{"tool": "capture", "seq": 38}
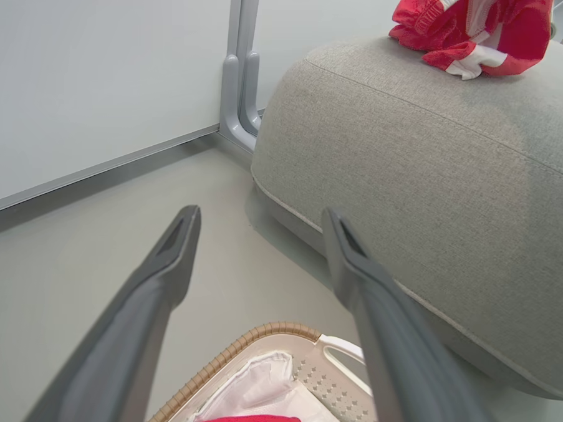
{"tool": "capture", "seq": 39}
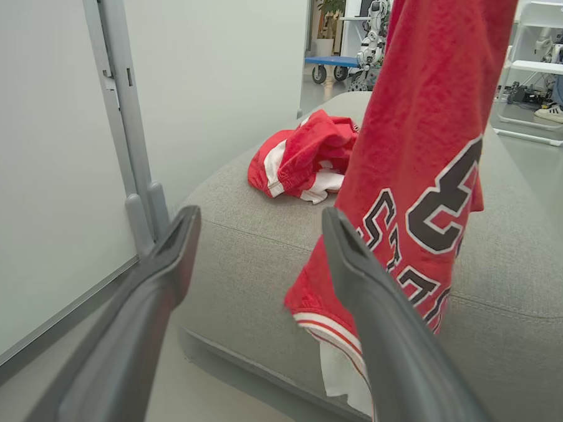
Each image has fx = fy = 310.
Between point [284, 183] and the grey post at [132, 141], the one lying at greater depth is the grey post at [132, 141].
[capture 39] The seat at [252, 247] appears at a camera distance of 15 inches.
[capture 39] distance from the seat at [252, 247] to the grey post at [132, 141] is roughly 16 inches
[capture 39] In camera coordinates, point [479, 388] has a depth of 12 inches.
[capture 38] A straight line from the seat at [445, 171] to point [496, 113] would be 3 inches long.
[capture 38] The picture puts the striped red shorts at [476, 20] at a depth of 13 inches.
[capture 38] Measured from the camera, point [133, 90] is 19 inches away.
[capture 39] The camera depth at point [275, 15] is 37 inches.
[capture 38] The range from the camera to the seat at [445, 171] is 13 inches.
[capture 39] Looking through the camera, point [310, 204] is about 16 inches away.
